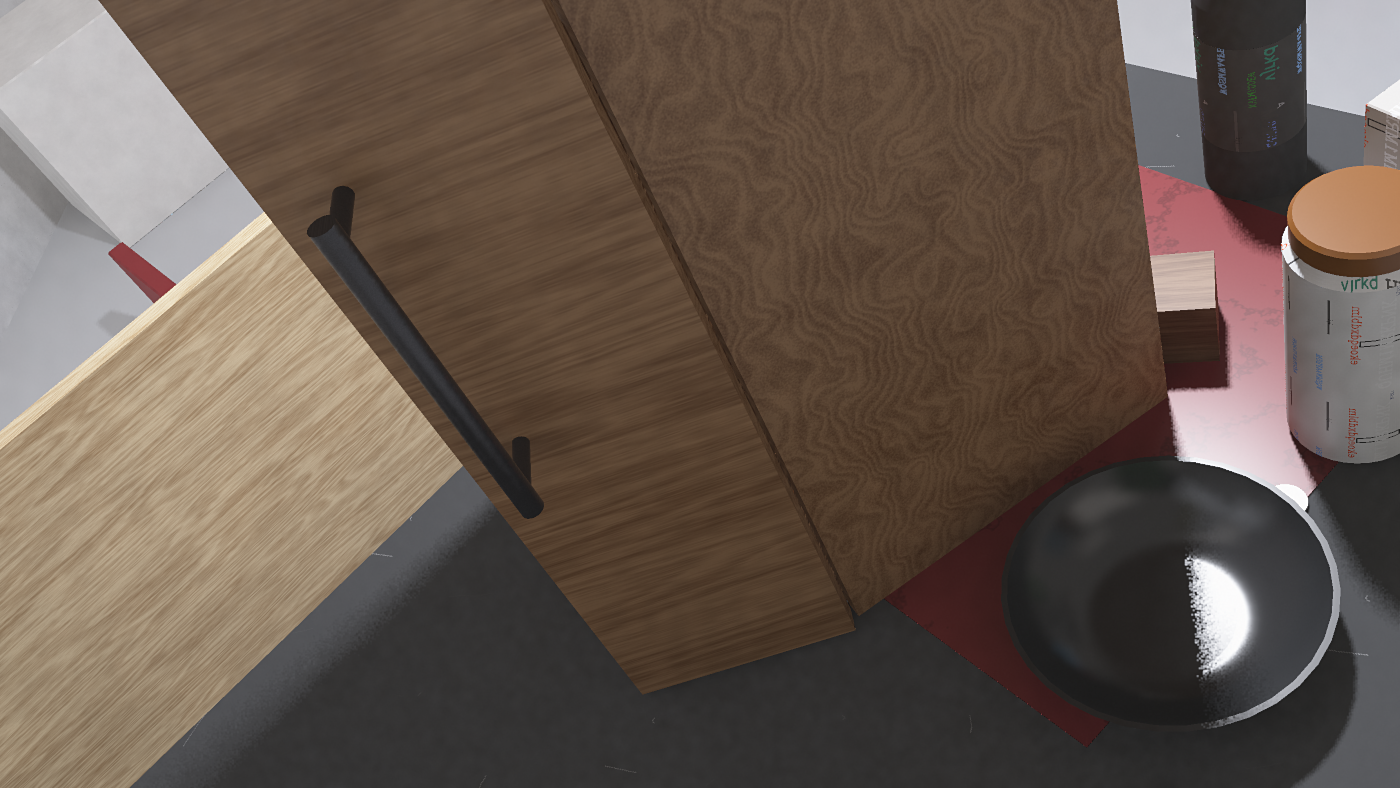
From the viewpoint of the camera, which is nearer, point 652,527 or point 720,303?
point 720,303

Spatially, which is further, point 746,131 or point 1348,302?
point 1348,302

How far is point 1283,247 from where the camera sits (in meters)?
0.596

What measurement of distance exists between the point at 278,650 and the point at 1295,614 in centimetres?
60.9

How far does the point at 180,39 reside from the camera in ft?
1.339

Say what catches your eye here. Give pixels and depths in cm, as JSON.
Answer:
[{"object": "block", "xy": [1187, 306], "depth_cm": 70.7}]

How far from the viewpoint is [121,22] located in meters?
0.402

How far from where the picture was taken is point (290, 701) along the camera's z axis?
80.7 centimetres

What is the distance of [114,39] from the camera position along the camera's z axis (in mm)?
2987

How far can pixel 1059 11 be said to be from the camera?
20.88 inches

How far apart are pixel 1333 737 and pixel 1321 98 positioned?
72.18 inches

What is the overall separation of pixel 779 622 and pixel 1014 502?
0.492ft

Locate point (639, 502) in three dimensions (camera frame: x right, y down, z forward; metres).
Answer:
(-0.028, 0.051, 0.597)

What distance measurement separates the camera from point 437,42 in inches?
16.52

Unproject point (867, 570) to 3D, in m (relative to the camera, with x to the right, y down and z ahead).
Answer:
(0.090, 0.094, 0.684)

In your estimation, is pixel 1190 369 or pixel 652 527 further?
pixel 1190 369

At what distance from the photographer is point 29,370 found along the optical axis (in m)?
2.982

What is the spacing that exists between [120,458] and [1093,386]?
693 millimetres
